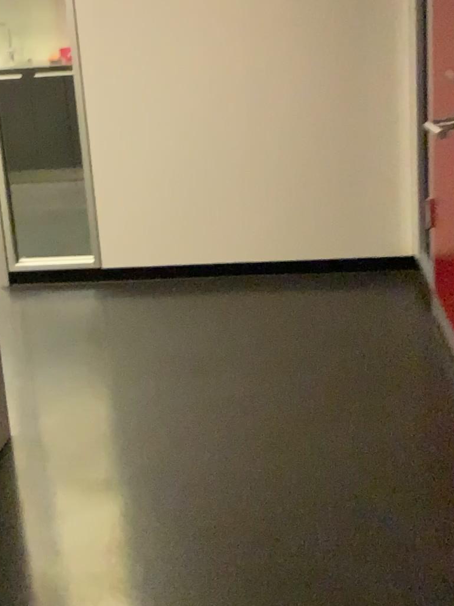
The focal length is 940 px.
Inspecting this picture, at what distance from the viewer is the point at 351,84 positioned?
4.21 m

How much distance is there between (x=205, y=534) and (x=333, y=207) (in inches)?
89.3

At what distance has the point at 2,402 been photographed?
3.01 metres

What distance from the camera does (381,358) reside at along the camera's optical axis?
11.4ft

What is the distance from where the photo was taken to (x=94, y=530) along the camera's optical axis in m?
2.50

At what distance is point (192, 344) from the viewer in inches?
147

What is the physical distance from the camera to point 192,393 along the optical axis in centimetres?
329

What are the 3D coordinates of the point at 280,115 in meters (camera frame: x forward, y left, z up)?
(4.27, -0.25, 0.86)

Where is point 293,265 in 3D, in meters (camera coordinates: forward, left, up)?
(4.49, -0.31, 0.18)

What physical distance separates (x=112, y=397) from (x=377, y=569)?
128 cm

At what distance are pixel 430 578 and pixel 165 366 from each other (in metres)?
1.51

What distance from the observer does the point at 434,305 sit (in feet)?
11.7

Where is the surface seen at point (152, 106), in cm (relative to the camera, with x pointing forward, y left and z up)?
(430, 34, 91)

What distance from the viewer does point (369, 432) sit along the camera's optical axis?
293 centimetres

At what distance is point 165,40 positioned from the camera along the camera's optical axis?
4.19 meters
